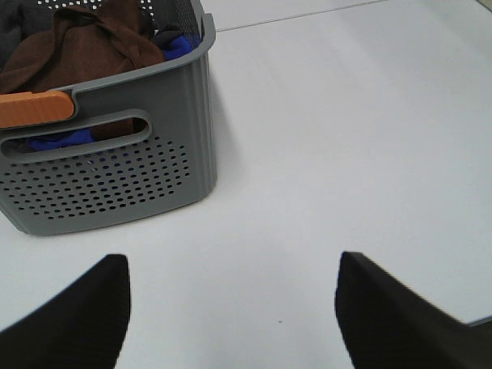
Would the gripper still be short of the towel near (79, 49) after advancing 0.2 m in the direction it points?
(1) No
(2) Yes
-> 2
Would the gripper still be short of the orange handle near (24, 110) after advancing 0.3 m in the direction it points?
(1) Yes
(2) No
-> 2
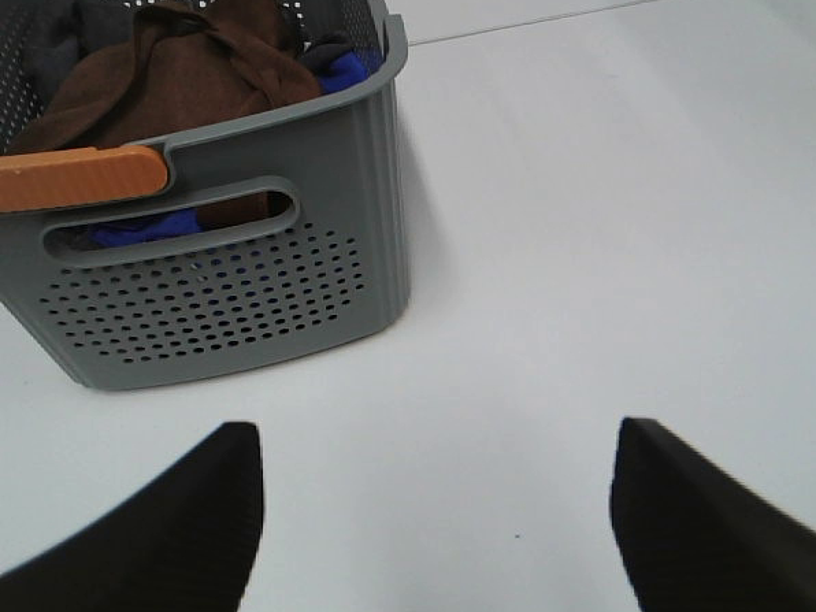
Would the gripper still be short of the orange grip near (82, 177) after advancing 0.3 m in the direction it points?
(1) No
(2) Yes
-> 1
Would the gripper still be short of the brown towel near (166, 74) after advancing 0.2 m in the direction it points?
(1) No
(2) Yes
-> 2
